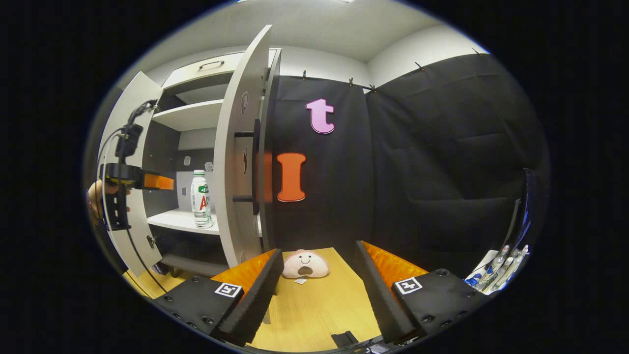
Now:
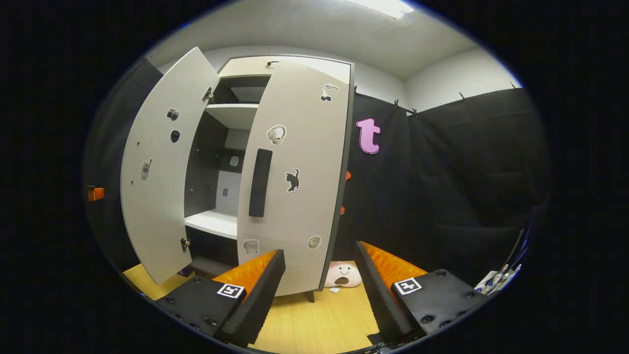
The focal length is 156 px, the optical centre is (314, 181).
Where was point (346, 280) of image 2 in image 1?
[309, 270]
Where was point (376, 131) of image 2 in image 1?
[329, 110]
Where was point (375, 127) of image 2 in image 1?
[327, 107]
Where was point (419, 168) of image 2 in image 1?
[382, 143]
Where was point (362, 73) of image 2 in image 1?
[317, 59]
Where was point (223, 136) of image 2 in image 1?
[175, 140]
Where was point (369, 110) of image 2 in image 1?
[320, 91]
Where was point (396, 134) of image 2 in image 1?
[352, 111]
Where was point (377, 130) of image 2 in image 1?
[330, 109]
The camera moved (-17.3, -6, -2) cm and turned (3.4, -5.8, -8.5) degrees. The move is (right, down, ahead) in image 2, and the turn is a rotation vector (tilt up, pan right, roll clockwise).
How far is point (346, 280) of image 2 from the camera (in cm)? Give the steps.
Same point in image 1: (309, 270)
Lens distortion: too large to triangulate
Depth by eye ≈ 58.2 cm
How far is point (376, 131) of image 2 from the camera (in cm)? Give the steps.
Same point in image 1: (329, 110)
Lens distortion: too large to triangulate
Depth by eye ≈ 102.6 cm
